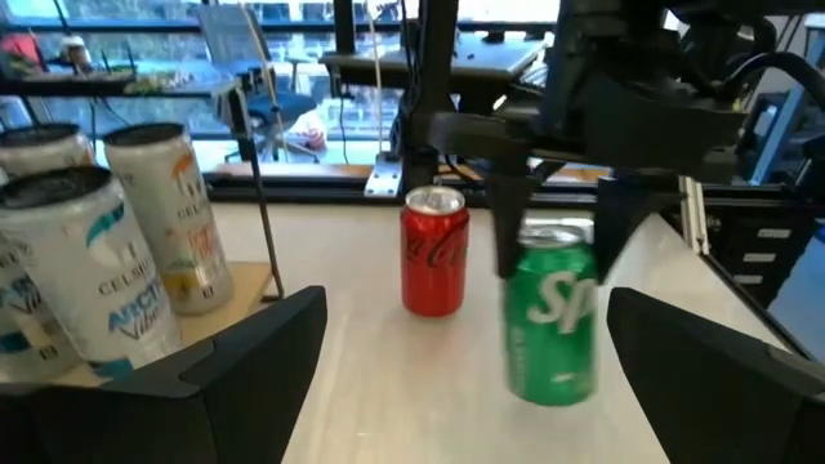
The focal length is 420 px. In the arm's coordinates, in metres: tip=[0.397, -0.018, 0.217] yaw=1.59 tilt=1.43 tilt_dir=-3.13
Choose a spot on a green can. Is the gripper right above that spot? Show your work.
Green can: at (551, 285)
Spot straight below the gripper: below the image
Gap right in the image ≈ 0.072 m
Gap up in the image ≈ 0.120 m
Image right, in the arm's axes = (cos(yaw), sin(yaw)) = (cos(1.59), sin(1.59)) = (-0.019, 1.000)
Image up, in the arm's axes = (-sin(yaw), cos(yaw)) = (-1.000, -0.019)
Move = gap right · image right + gap up · image up = 0.072 · (-0.019, 1.000) + 0.120 · (-1.000, -0.019) = (-0.121, 0.070) m
Goal = tip + move = (0.397, -0.018) + (-0.121, 0.070) = (0.276, 0.052) m
Length of the move = √((-0.121)² + 0.070²) = 0.140 m
Lined up (within 0.02 m)? 0.140 ≥ 0.02, so no
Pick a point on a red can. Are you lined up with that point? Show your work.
Red can: at (433, 214)
Spot straight below the gripper: below the image
Gap right in the image ≈ 0.007 m
Gap up in the image ≈ 0.246 m
Image right, in the arm's axes = (cos(yaw), sin(yaw)) = (cos(1.59), sin(1.59)) = (-0.019, 1.000)
Image up, in the arm's axes = (-sin(yaw), cos(yaw)) = (-1.000, -0.019)
Move = gap right · image right + gap up · image up = 0.007 · (-0.019, 1.000) + 0.246 · (-1.000, -0.019) = (-0.246, 0.002) m
Goal = tip + move = (0.397, -0.018) + (-0.246, 0.002) = (0.151, -0.016) m
Length of the move = √((-0.246)² + 0.002²) = 0.246 m
Lined up (within 0.02 m)? 0.246 ≥ 0.02, so no
